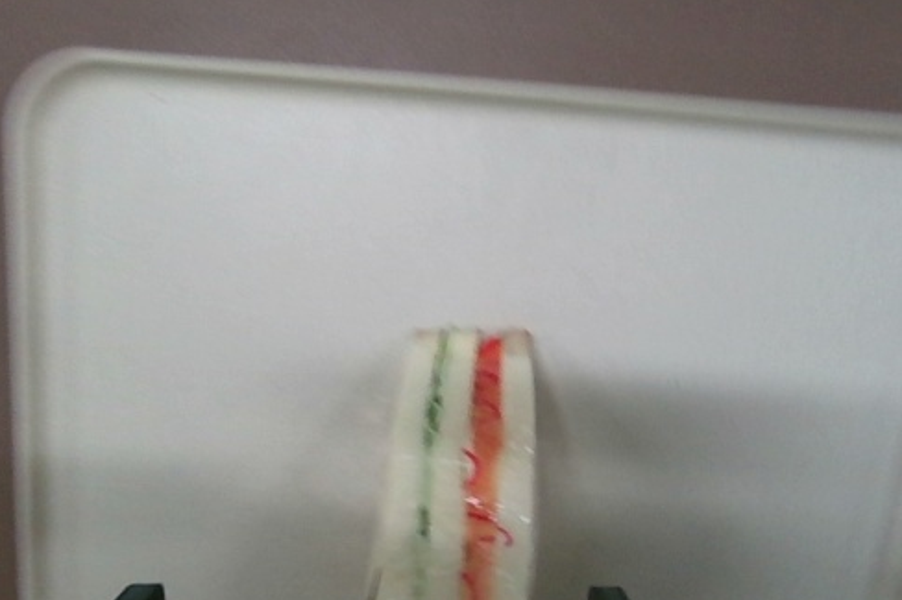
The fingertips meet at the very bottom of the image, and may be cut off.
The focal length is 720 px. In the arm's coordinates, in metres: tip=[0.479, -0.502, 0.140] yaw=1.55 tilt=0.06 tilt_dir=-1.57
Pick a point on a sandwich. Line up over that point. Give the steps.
Sandwich: at (455, 545)
Going straight down, the gripper lands at: (412, 485)
Offset right in the picture ≈ 0.014 m
Offset up in the picture ≈ -0.018 m
Picture right, in the arm's axes = (cos(yaw), sin(yaw)) = (cos(1.55), sin(1.55)) = (0.021, 1.000)
Picture up, in the arm's axes = (-sin(yaw), cos(yaw)) = (-1.000, 0.021)
Move = offset right × picture right + offset up × picture up = 0.014 × (0.021, 1.000) + (-0.018) × (-1.000, 0.021) = (0.018, 0.014) m
Goal = tip + move = (0.479, -0.502) + (0.018, 0.014) = (0.497, -0.488) m
Length of the move = √(0.018² + 0.014²) = 0.023 m
Lined up already (within 0.02 m)? 0.023 ≥ 0.02, so no
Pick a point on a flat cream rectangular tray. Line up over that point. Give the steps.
Flat cream rectangular tray: at (207, 250)
Going straight down, the gripper lands at: (412, 485)
Offset right in the picture ≈ -0.087 m
Offset up in the picture ≈ 0.078 m
Picture right, in the arm's axes = (cos(yaw), sin(yaw)) = (cos(1.55), sin(1.55)) = (0.021, 1.000)
Picture up, in the arm's axes = (-sin(yaw), cos(yaw)) = (-1.000, 0.021)
Move = offset right × picture right + offset up × picture up = -0.087 × (0.021, 1.000) + 0.078 × (-1.000, 0.021) = (-0.080, -0.085) m
Goal = tip + move = (0.479, -0.502) + (-0.080, -0.085) = (0.399, -0.587) m
Length of the move = √((-0.080)² + (-0.085)²) = 0.117 m
Lined up already (within 0.02 m)? 0.117 ≥ 0.02, so no
